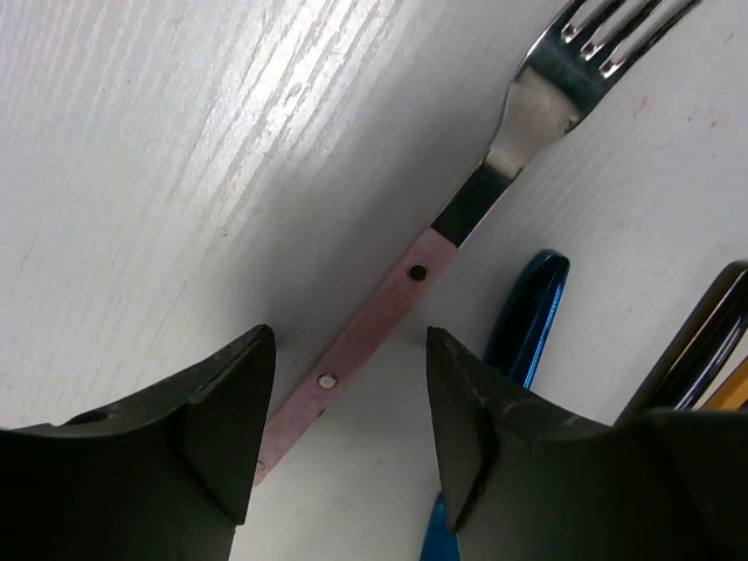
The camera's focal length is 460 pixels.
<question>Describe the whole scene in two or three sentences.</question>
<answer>A metal fork with a pink handle lies diagonally on a pale, streaked surface, with its handle between two dark gripper fingers. To its right are a shiny blue object and, at the edge of the view, a dark shiny item and something orange-yellow that is only partly visible.</answer>
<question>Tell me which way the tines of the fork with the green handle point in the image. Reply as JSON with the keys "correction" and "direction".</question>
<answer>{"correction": "The fork's handle is pink, not green.", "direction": "towards the upper right"}</answer>
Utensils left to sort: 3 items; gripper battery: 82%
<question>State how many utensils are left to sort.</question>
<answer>There are 3 items left to sort.</answer>
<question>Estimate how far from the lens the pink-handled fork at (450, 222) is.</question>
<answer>132 millimetres</answer>
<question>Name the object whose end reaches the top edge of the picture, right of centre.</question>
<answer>A fork</answer>
